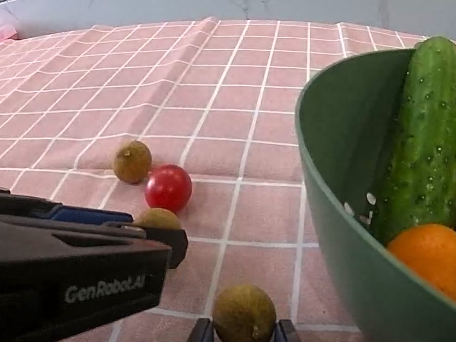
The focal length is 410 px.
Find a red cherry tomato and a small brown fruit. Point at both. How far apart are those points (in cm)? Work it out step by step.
Red cherry tomato: pixel (168, 188), depth ≈ 21.3 cm
Small brown fruit: pixel (131, 163), depth ≈ 23.5 cm
Offset in the image plane ≈ 3.2 cm
Depth offset = 23.5 - 21.3 = 2.2 cm
Distance = sqrt(offset in the image plane^2 + depth offset^2) = sqrt(3.2^2 + 2.2^2) = 3.9 cm
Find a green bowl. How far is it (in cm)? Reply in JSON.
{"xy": [353, 101], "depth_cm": 18.8}
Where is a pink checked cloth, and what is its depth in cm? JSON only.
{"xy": [31, 116], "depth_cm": 32.5}
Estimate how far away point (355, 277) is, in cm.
11.6
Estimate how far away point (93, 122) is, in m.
0.306
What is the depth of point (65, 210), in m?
0.161
